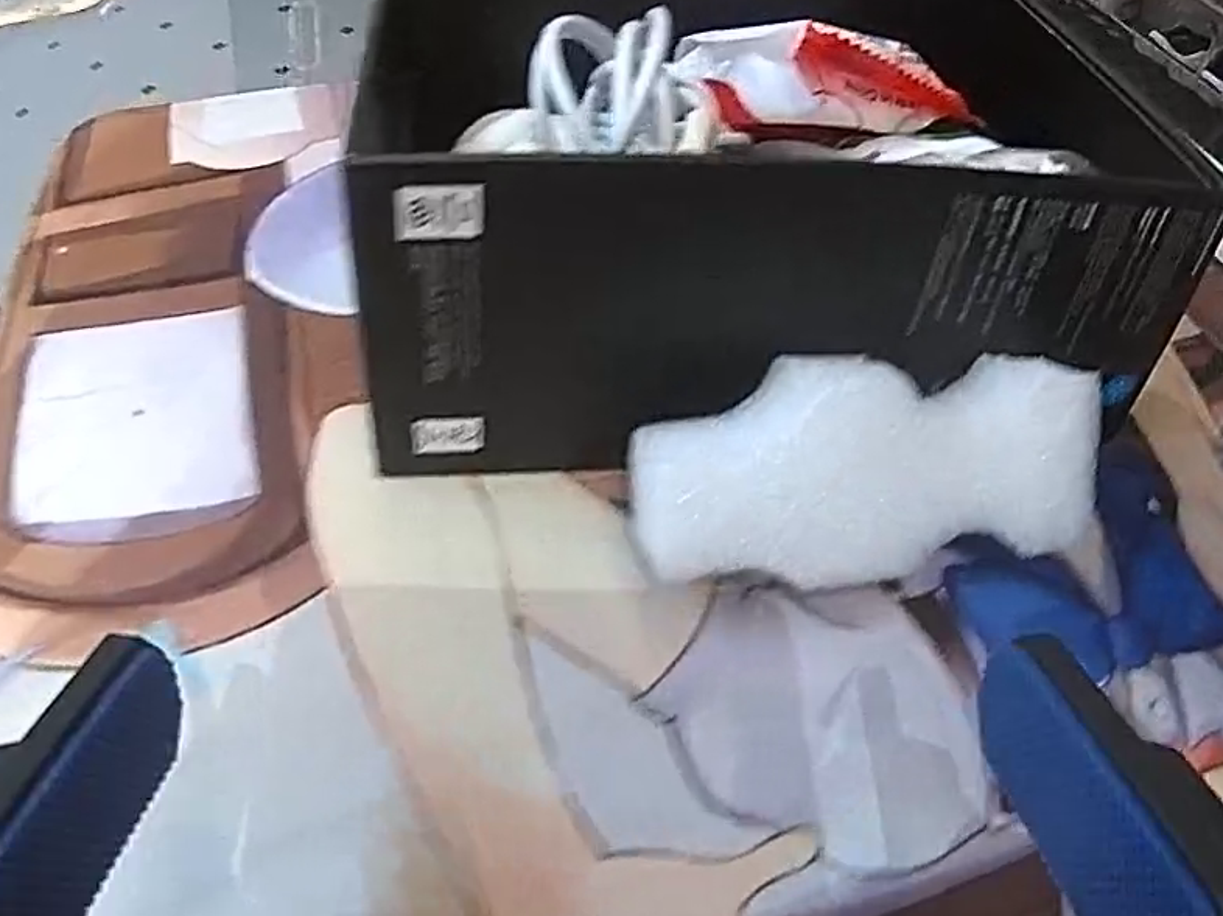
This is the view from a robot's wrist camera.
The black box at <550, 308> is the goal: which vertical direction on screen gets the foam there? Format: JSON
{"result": "up"}
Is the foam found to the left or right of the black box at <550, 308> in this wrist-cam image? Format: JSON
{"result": "right"}
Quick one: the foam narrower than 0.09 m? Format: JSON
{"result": true}
